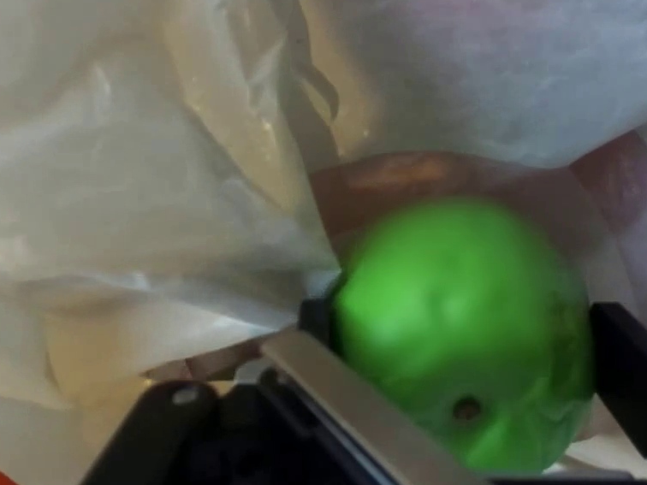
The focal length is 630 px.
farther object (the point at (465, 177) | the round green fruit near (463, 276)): the point at (465, 177)
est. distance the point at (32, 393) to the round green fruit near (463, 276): 135 mm
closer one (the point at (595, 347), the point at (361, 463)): the point at (361, 463)
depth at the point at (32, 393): 192 mm
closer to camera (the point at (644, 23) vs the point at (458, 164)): the point at (644, 23)
